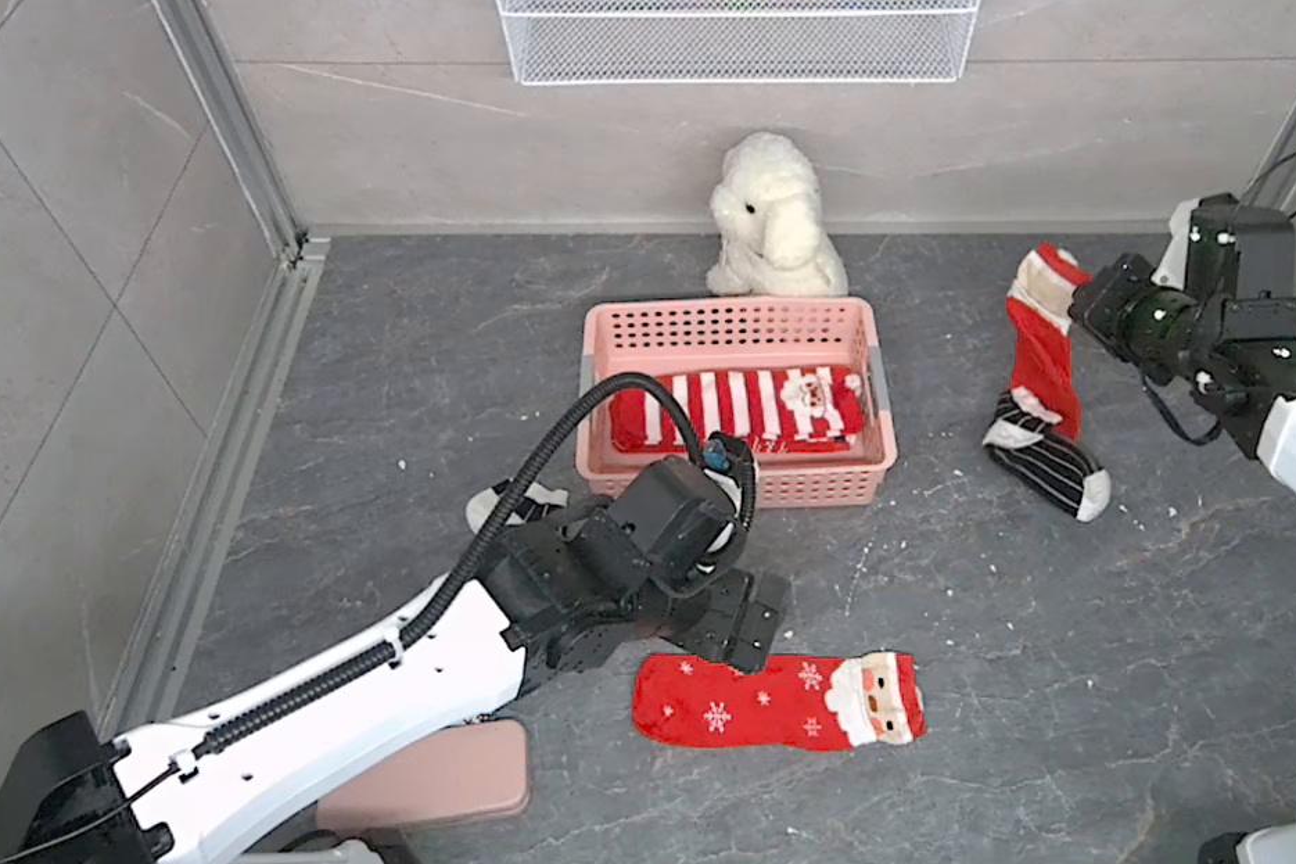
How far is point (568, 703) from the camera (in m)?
0.873
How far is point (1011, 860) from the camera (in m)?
0.800
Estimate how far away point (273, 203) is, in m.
1.215
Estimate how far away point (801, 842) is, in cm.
80.4
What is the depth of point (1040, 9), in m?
1.037
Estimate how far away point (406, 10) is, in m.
1.036
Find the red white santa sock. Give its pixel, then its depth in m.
(761, 405), 1.022 m
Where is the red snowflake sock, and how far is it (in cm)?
(818, 706), 85.8 cm
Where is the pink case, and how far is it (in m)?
(471, 770), 0.841 m
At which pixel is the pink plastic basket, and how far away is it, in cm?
(618, 334), 107.7 cm
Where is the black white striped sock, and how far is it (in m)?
(485, 505), 0.985 m
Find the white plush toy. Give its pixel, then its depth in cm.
(765, 203), 98.3 cm
